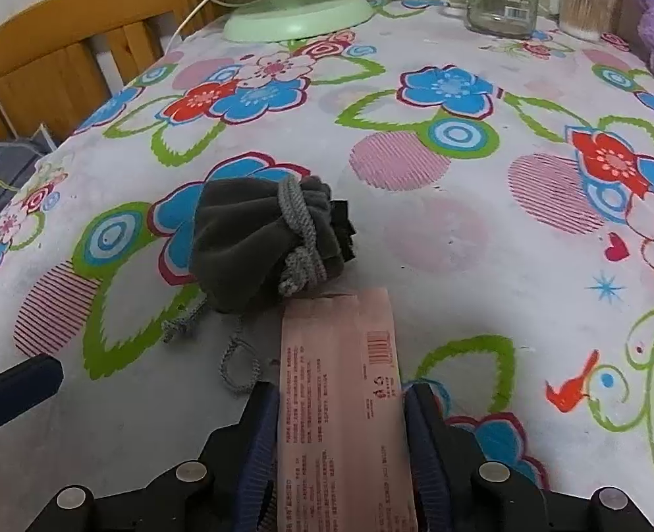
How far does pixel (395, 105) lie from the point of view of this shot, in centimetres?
24.9 cm from the camera.
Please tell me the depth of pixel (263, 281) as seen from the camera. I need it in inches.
The camera is 5.4 in from pixel (263, 281).
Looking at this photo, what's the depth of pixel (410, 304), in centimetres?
Roughly 15.1 cm.
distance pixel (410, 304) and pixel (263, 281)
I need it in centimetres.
Close to 5.6 cm.
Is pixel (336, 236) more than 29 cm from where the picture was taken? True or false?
False.
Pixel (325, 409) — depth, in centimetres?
About 11.4 cm.
